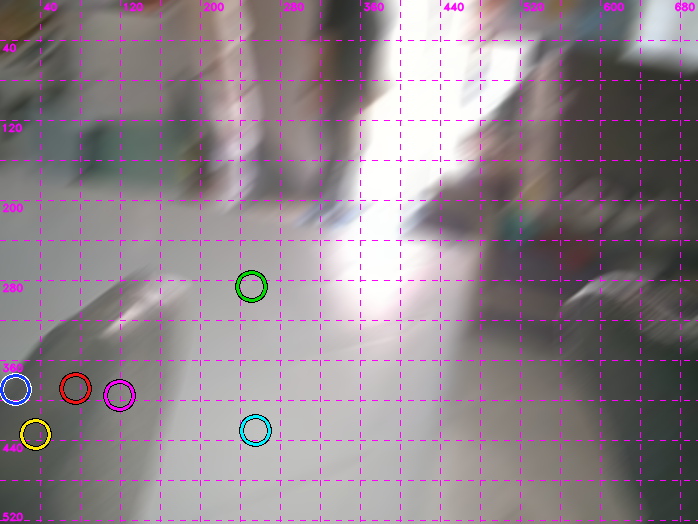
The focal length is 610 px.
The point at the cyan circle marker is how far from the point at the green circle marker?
approximately 191mm
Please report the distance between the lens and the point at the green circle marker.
approximately 487mm
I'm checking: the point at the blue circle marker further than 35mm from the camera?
yep
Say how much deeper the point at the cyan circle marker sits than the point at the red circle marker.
approximately 245mm
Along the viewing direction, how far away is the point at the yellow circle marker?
approximately 62mm
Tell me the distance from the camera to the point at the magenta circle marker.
approximately 73mm
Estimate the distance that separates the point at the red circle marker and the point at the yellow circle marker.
approximately 6mm
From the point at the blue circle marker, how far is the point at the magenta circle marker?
approximately 11mm
